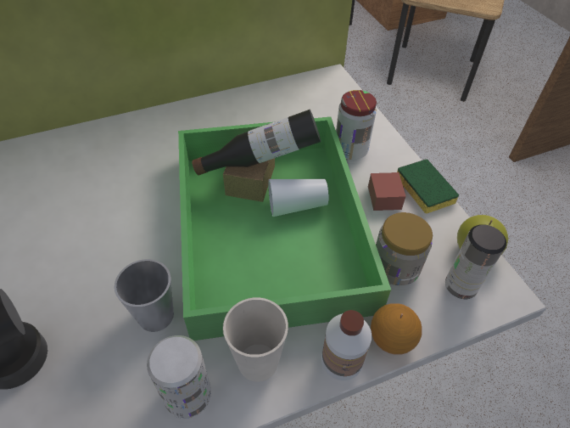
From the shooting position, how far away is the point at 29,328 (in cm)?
69.6

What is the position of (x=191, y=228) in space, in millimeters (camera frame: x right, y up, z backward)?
(-166, -26, -847)

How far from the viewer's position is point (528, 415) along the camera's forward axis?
1.445 m

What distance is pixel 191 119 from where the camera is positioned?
1059 millimetres

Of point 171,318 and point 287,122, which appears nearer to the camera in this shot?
point 171,318

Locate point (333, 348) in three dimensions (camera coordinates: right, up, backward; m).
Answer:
(0.064, -0.176, -0.630)

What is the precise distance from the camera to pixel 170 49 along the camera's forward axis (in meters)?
1.003

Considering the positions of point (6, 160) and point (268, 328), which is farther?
point (6, 160)

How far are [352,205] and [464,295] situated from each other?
0.754ft

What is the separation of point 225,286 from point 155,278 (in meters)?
0.116

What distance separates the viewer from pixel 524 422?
1432 mm

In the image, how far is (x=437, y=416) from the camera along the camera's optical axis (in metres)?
1.439

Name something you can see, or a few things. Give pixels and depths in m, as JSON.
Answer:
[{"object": "block", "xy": [386, 191], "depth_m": 0.878}, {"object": "cup", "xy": [145, 290], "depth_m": 0.739}, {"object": "bottle", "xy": [345, 346], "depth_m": 0.622}]

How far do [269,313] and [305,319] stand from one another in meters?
0.093

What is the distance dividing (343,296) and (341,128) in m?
0.373

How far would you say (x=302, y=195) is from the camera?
0.841 m

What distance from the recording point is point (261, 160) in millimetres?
850
